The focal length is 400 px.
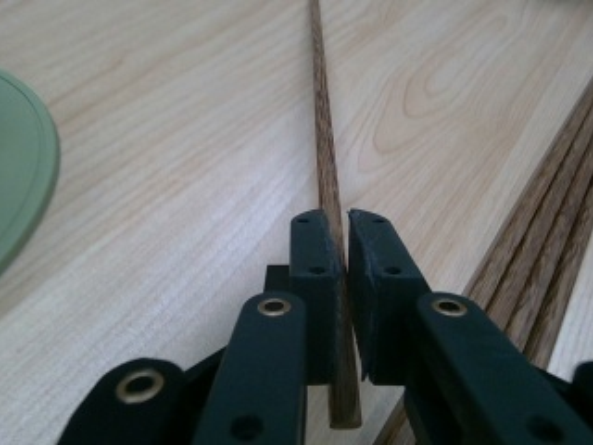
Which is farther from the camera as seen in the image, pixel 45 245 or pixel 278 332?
pixel 45 245

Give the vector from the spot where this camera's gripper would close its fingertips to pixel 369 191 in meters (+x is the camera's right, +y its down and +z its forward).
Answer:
(0.019, -0.020, 0.046)

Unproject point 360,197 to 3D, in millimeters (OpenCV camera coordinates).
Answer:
(25, -10, 157)

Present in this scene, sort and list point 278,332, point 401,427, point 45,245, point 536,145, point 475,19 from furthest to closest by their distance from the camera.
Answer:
point 475,19, point 536,145, point 45,245, point 401,427, point 278,332

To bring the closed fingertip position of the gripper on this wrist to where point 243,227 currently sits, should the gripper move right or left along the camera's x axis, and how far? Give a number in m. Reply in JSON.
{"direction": "left", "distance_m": 0.029}

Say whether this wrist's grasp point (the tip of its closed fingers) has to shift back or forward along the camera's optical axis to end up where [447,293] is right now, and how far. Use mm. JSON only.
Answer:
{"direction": "back", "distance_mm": 38}

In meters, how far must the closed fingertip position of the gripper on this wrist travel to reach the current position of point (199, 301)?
0.05

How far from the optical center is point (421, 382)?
7.2 centimetres

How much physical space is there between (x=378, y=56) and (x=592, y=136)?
0.360 feet

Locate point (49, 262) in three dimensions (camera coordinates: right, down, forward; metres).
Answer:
(-0.081, 0.013, 0.131)

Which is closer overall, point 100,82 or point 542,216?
point 542,216

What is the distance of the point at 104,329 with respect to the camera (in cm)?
12.0

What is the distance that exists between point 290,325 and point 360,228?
0.123 feet

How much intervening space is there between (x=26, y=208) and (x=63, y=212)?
0.01 metres

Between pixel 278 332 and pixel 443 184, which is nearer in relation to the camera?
pixel 278 332

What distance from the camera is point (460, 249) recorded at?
0.15 metres

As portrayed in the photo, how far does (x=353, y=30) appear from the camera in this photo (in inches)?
8.94

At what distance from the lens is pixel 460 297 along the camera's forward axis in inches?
2.94

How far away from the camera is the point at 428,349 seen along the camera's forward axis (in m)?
0.07

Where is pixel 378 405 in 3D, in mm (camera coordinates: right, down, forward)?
(21, 47, 104)

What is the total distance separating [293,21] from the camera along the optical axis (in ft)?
0.75

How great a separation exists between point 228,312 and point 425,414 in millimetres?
72

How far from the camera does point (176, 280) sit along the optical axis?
5.14 inches

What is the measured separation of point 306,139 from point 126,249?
0.278 feet

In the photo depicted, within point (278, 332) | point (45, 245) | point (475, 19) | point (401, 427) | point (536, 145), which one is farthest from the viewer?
point (475, 19)

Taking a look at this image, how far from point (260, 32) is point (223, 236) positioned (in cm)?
13.3

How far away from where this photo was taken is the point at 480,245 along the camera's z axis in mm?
148
